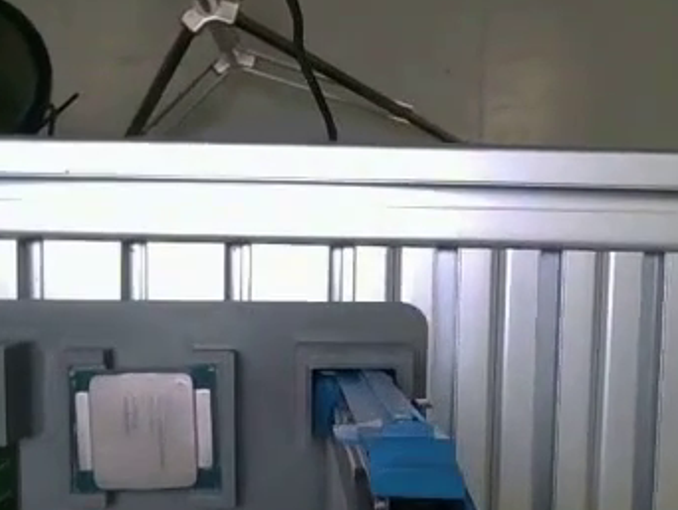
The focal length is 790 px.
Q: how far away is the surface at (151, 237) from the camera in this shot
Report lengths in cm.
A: 29.6 cm
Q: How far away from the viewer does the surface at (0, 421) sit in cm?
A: 26.4 cm
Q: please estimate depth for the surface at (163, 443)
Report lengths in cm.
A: 27.4 cm
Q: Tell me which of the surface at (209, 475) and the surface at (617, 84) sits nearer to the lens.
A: The surface at (209, 475)
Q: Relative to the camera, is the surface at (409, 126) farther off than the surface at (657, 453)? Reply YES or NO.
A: YES
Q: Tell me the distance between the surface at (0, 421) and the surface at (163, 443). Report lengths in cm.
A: 5.5 cm
